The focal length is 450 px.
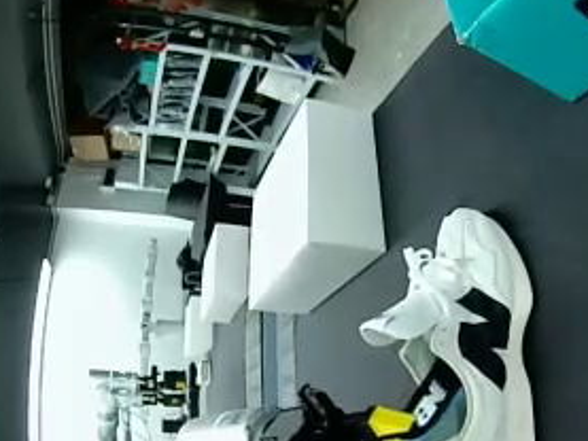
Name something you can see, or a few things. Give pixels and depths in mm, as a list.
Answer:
- shoe (482, 342): 390 mm

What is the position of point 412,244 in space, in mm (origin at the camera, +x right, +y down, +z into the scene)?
(178, 35, 654)

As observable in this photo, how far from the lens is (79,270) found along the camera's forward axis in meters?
4.637

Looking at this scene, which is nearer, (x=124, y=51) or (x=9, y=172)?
(x=124, y=51)

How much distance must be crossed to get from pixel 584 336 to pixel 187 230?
190.12 inches

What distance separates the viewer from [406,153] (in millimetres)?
719

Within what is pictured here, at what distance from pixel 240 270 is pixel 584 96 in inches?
59.21

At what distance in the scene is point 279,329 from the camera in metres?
1.244

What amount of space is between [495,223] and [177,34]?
3.397 metres

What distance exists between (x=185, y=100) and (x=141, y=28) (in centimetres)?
87.3

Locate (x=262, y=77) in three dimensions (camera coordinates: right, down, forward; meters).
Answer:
(-0.319, -1.300, 3.894)

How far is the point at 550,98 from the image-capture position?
43.2cm

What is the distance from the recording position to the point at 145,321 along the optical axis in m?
4.058

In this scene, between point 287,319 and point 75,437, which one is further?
point 75,437

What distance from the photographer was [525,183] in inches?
17.81

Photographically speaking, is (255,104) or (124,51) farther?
(255,104)

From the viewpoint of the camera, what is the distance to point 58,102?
433.4 cm

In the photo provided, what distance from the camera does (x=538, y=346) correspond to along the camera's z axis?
387 millimetres
